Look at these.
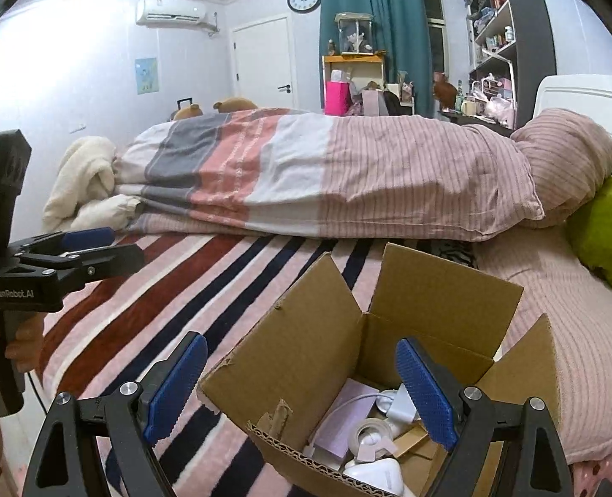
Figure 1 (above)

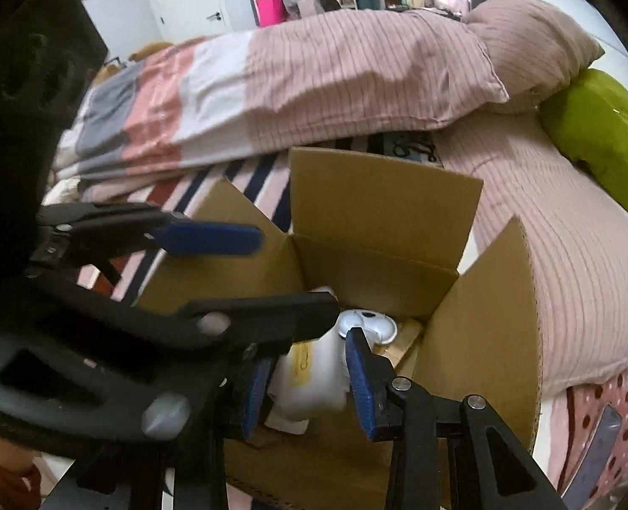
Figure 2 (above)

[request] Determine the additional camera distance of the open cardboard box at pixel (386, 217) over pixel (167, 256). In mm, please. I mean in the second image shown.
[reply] 39 millimeters
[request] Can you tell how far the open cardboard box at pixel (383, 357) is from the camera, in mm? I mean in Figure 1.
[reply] 245 millimeters
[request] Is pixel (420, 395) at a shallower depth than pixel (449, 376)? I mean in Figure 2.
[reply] yes
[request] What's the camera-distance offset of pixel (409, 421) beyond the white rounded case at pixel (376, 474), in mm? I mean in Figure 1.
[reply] 44 millimeters
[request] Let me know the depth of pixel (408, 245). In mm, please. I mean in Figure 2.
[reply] 175 millimeters
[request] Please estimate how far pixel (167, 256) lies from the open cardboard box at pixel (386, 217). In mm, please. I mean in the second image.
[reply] 140 millimeters
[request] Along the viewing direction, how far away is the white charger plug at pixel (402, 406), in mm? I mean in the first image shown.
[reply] 210 millimeters
